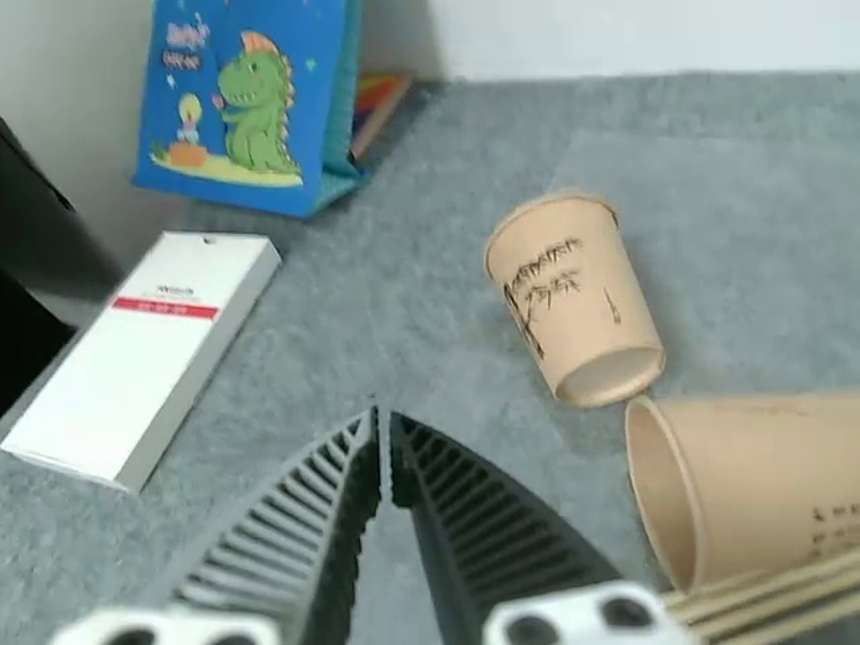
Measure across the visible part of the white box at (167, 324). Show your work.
Real size ≈ 18.5 cm
Opposite edges: (67, 470), (230, 233)
Size in the image = sqrt((230 - 67)^2 + (470 - 233)^2) = 288 px
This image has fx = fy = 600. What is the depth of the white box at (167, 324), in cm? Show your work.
Depth = focal length * real size / size in the image = 600 * 18.5 / 288 = 38.5 cm
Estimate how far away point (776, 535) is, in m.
0.198
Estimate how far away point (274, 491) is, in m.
0.101
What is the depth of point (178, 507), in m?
0.329
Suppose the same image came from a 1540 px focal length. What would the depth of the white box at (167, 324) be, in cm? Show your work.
Depth = focal length * real size / size in the image = 1540 * 18.5 / 288 = 98.9 cm
